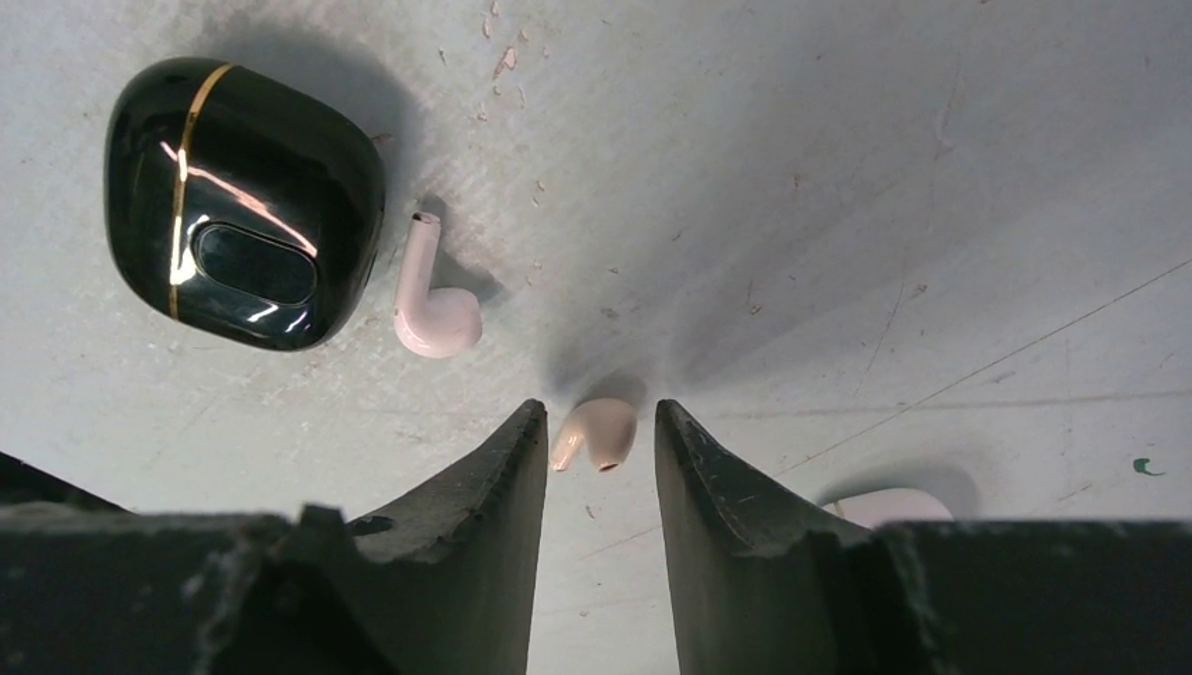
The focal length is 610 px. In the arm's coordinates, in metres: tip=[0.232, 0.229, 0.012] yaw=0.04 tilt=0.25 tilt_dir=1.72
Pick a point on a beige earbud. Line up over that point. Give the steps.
Beige earbud: pixel (602, 421)
Where the gripper would land: (598, 409)
Gap right in the image ~ 0.001 m
Gap up in the image ~ -0.003 m
Image right, in the arm's axes = (cos(yaw), sin(yaw)) = (cos(0.04), sin(0.04)) = (0.999, 0.040)
Image up, in the arm's axes = (-sin(yaw), cos(yaw)) = (-0.040, 0.999)
Move = gap right * image right + gap up * image up = 0.001 * (0.999, 0.040) + (-0.003) * (-0.040, 0.999) = (0.001, -0.003) m
Target = tip + move = (0.232, 0.229) + (0.001, -0.003) = (0.233, 0.226) m
Length of the move = sqrt(0.001**2 + (-0.003)**2) = 0.003 m
Lined up before moving (within 0.02 m)? 0.003 < 0.02, so yes
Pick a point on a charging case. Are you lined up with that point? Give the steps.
Charging case: pixel (246, 172)
Where the gripper would land: (598, 409)
Gap right in the image ~ -0.054 m
Gap up in the image ~ 0.068 m
Image right, in the arm's axes = (cos(yaw), sin(yaw)) = (cos(0.04), sin(0.04)) = (0.999, 0.040)
Image up, in the arm's axes = (-sin(yaw), cos(yaw)) = (-0.040, 0.999)
Move = gap right * image right + gap up * image up = -0.054 * (0.999, 0.040) + 0.068 * (-0.040, 0.999) = (-0.057, 0.066) m
Target = tip + move = (0.232, 0.229) + (-0.057, 0.066) = (0.175, 0.295) m
Length of the move = sqrt((-0.057)**2 + 0.066**2) = 0.087 m
Lined up (within 0.02 m)? 0.087 >= 0.02, so no
